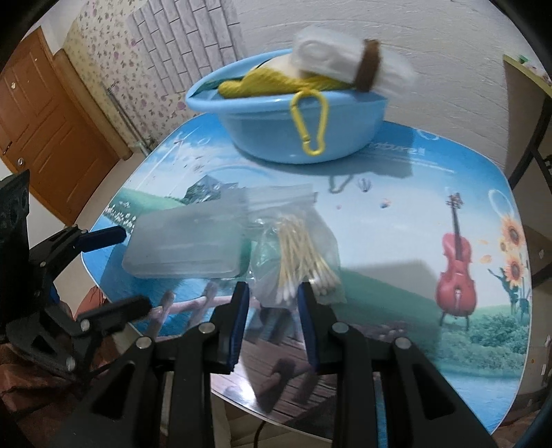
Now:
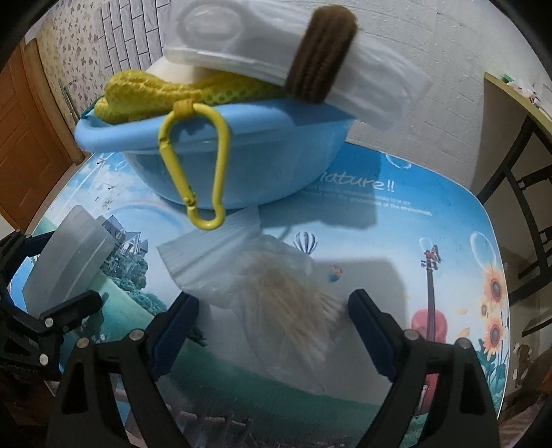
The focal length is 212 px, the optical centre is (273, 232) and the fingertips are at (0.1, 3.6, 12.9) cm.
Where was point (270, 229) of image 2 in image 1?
[339, 176]
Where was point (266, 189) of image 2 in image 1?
[335, 147]
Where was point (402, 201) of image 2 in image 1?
[431, 161]
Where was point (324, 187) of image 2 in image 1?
[372, 151]
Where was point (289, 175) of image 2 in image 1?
[351, 138]
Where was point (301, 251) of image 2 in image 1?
[361, 189]
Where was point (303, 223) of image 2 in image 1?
[361, 173]
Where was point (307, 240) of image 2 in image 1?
[365, 183]
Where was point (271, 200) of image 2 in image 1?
[337, 157]
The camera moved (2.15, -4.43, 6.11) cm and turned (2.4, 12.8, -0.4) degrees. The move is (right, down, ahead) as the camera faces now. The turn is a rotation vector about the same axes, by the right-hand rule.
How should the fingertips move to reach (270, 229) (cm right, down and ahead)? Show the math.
Same point in image 1: (339, 176)
Lens distortion: too large to triangulate
Depth by eye ≈ 14.9 cm
Right of the camera = (x − centre x) × depth ÷ focal length = (270 − 273) × 14.9 ÷ 212 = -0.2 cm
Down from the camera = (y − centre y) × depth ÷ focal length = (229 − 232) × 14.9 ÷ 212 = -0.2 cm
From the fingertips = (right, down, depth) − fingertips = (-0.2, -0.2, 14.9) − (0.1, 3.6, 12.9) = (-0.3, -3.8, 2.0) cm
Is that point where the fingertips would close? no
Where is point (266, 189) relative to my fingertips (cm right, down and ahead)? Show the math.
Same point in image 1: (335, 147)
Lens distortion: too large to triangulate
Depth by eye ≈ 12.9 cm
Right of the camera = (x − centre x) × depth ÷ focal length = (266 − 273) × 12.9 ÷ 212 = -0.4 cm
Down from the camera = (y − centre y) × depth ÷ focal length = (189 − 232) × 12.9 ÷ 212 = -2.6 cm
From the fingertips = (right, down, depth) − fingertips = (-0.4, -2.6, 12.9) − (0.1, 3.6, 12.9) = (-0.5, -6.2, 0.0) cm
Is that point where the fingertips would close? no
